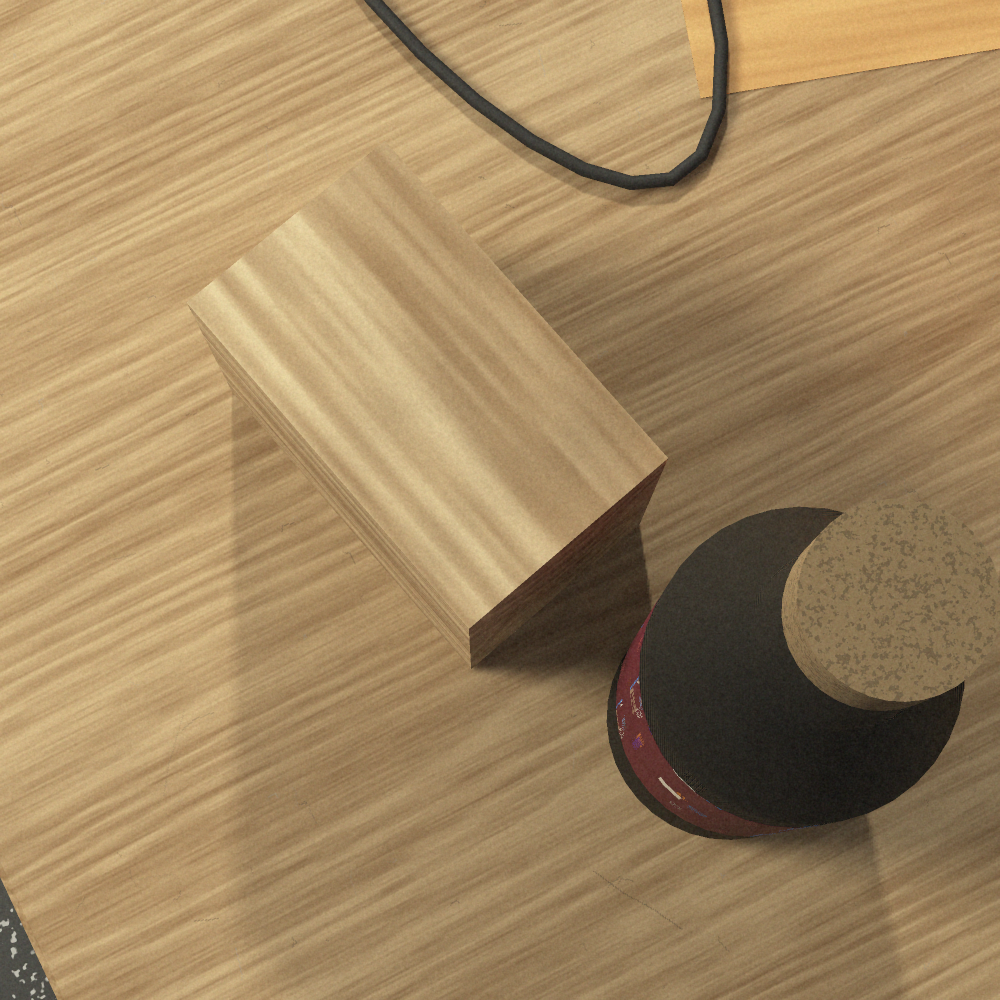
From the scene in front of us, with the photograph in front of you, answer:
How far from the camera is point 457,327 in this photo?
0.473 m

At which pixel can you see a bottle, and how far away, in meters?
(803, 667), 0.331 meters

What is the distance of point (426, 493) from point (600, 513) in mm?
38

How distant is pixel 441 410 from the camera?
0.470 metres

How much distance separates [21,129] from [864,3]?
0.226 meters

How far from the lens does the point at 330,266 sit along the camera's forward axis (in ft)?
1.560

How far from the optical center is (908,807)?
54.2 cm

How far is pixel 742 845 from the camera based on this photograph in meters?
0.540

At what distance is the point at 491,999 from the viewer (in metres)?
0.533

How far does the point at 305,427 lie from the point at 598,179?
13.7 cm

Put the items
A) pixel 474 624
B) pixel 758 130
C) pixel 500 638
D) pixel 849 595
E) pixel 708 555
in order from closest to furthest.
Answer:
pixel 849 595 < pixel 708 555 < pixel 474 624 < pixel 500 638 < pixel 758 130

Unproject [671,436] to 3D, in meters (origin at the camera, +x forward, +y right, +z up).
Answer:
(0.558, 0.044, 0.016)

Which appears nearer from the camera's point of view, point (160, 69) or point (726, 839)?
point (726, 839)

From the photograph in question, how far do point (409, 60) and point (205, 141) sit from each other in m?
0.058

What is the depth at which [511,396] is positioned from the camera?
0.471 m

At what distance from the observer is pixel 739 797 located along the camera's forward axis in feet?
1.318

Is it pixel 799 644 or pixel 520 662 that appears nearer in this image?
pixel 799 644

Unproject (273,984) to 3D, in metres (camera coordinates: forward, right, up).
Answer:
(0.534, -0.056, -0.119)
